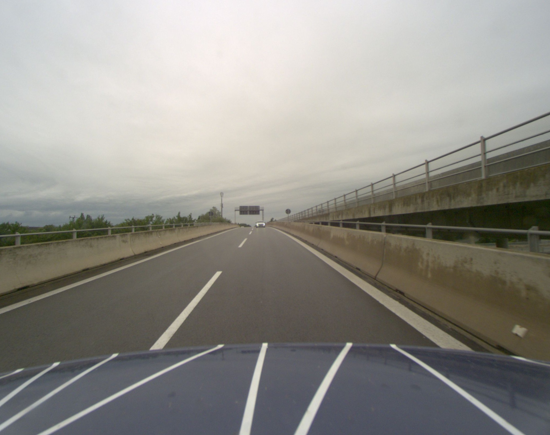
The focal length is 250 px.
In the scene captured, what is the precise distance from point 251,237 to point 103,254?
1264 centimetres

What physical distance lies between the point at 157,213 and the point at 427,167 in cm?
4627

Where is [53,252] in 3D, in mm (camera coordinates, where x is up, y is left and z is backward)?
(-959, 6114, -6619)

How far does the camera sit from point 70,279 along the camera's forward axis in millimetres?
6958

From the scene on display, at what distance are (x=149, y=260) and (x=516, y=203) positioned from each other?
12.0m

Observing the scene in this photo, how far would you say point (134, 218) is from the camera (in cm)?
4574

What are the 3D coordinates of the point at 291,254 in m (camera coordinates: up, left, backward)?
(-1.60, -0.66, -10.70)

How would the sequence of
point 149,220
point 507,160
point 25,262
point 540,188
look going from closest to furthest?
point 540,188 → point 25,262 → point 507,160 → point 149,220

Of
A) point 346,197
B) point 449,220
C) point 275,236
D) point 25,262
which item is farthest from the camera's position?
point 275,236

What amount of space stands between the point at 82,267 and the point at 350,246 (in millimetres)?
8335

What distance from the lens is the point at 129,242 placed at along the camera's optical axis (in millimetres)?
10427

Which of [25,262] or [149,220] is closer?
[25,262]

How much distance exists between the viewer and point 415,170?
9855 mm

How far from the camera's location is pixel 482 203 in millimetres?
6652

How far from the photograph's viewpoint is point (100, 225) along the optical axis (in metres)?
42.2

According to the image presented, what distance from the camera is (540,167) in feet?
21.9

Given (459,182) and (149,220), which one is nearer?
(459,182)

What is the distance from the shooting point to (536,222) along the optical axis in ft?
28.6

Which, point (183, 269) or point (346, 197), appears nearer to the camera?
point (183, 269)

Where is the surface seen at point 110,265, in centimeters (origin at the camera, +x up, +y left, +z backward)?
(-175, 602, -883)

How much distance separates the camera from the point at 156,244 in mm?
13011

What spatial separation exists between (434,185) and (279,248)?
7483 mm

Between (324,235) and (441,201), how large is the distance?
4.41 meters
